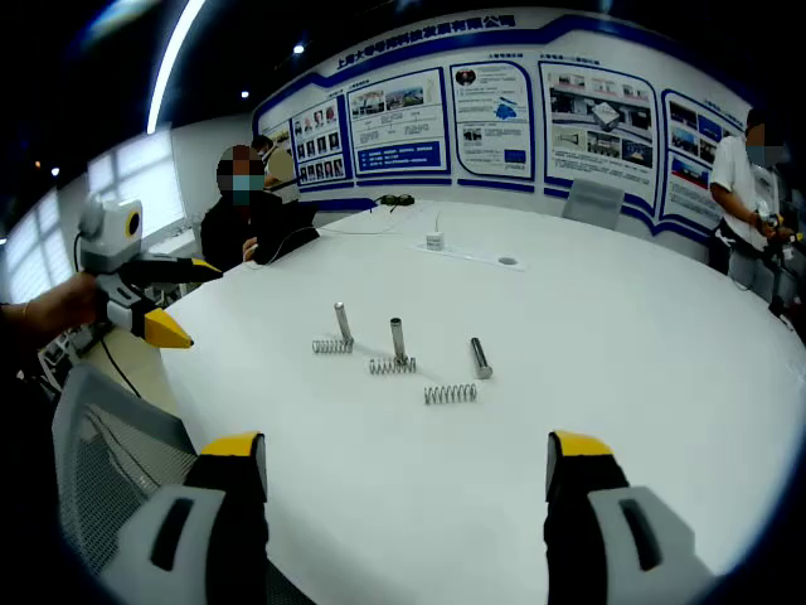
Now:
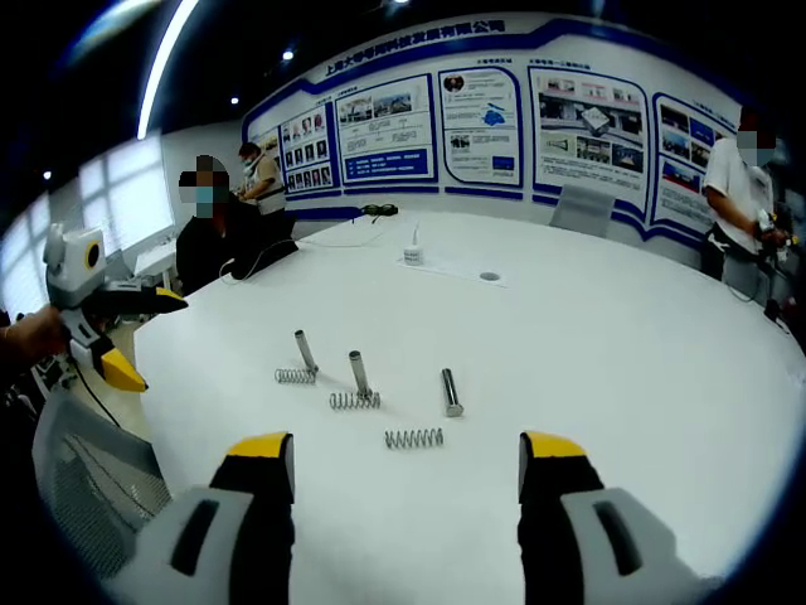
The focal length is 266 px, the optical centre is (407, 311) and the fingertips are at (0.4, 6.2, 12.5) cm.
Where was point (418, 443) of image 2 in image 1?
[454, 397]
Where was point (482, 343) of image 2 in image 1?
[505, 318]
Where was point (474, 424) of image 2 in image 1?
[503, 386]
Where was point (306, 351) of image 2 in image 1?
[344, 323]
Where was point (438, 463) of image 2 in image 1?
[473, 417]
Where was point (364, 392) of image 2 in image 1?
[401, 358]
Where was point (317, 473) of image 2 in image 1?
[359, 431]
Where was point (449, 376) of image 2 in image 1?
[478, 344]
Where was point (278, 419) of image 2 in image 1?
[314, 387]
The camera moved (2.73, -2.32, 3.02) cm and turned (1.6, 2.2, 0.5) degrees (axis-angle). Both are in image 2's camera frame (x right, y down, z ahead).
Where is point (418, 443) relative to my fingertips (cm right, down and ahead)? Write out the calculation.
Same point in image 1: (454, 397)
Lens distortion: too large to triangulate
Depth ≈ 21.8 cm
Right of the camera ≈ 1.0 cm
Down from the camera ≈ 11.8 cm
From the fingertips = (right, down, depth) − fingertips = (1.0, 11.8, 21.8) − (0.4, 6.2, 12.5) = (0.6, 5.6, 9.3) cm
Is that point where the fingertips would close? no
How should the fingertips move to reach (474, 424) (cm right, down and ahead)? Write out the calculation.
Same point in image 1: (503, 386)
Lens distortion: too large to triangulate
Depth ≈ 23.2 cm
Right of the camera ≈ 6.3 cm
Down from the camera ≈ 10.7 cm
From the fingertips = (right, down, depth) − fingertips = (6.3, 10.7, 23.2) − (0.4, 6.2, 12.5) = (5.9, 4.5, 10.7) cm
Is that point where the fingertips would close? no
